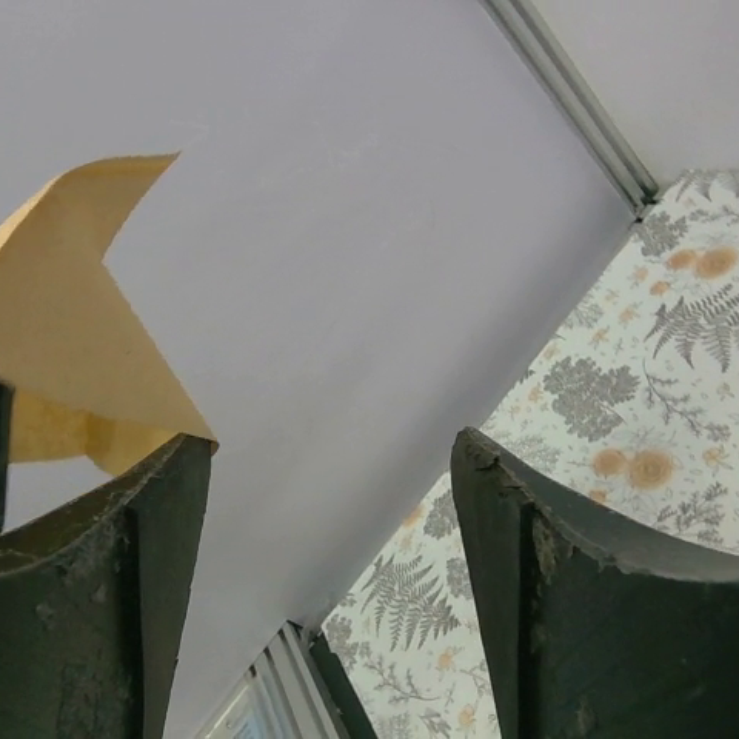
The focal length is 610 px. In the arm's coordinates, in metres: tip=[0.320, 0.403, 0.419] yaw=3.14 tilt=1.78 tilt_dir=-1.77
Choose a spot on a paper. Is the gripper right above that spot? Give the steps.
Paper: pixel (30, 308)
Going straight down, the gripper lands: right of the image
Offset right in the image ≈ -0.031 m
Offset up in the image ≈ 0.015 m
Image right, in the arm's axes = (cos(yaw), sin(yaw)) = (cos(3.14), sin(3.14)) = (-1.000, 0.002)
Image up, in the arm's axes = (-sin(yaw), cos(yaw)) = (-0.002, -1.000)
Move = offset right · image right + offset up · image up = -0.031 · (-1.000, 0.002) + 0.015 · (-0.002, -1.000) = (0.031, -0.015) m
Goal = tip + move = (0.320, 0.403) + (0.031, -0.015) = (0.351, 0.388) m
Length of the move = √(0.031² + (-0.015)²) = 0.034 m
Lined up (within 0.02 m)? 0.034 ≥ 0.02, so no
